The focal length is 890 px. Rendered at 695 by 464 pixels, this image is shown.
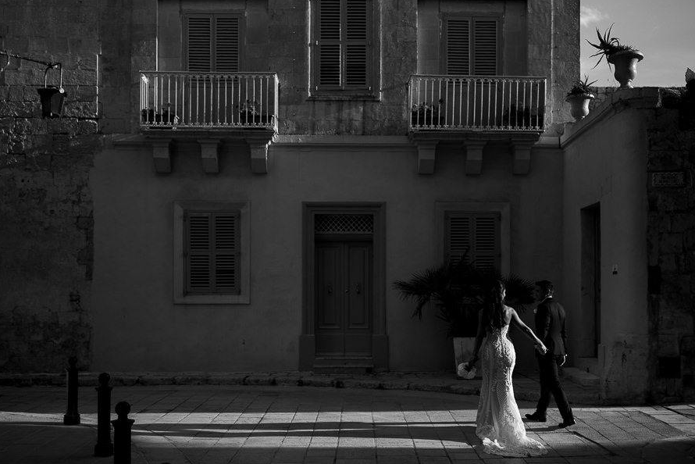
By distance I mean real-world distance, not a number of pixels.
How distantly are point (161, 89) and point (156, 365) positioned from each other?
4.73 meters

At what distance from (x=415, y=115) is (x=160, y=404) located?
646 cm

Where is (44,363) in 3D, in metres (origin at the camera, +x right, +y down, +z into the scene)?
(-5.16, 2.24, 15.14)

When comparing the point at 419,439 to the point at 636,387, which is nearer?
the point at 419,439

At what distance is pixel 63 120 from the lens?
50.3 ft

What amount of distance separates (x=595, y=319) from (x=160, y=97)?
26.6ft

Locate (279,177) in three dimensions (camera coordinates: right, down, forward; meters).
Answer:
(-1.17, -0.94, 15.41)

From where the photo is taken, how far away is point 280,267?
50.4 feet

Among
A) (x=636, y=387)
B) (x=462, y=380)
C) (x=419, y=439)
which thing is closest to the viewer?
(x=419, y=439)

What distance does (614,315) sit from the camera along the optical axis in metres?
12.4

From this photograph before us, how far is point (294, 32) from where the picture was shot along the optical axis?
1548 cm

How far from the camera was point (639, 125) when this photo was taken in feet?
39.4

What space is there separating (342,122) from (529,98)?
3.24 m

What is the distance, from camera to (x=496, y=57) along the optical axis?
617 inches

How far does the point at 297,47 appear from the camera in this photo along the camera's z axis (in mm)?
15489

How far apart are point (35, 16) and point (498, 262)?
358 inches

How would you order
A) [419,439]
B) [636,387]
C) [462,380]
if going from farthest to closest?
[462,380] > [636,387] > [419,439]

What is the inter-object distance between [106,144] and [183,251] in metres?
2.30

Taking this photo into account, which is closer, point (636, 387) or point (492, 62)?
point (636, 387)

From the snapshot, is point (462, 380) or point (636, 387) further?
point (462, 380)

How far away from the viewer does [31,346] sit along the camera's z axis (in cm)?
1516

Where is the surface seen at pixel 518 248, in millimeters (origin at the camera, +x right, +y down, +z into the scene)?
(2998, 280, 15524)

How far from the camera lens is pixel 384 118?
50.9 ft
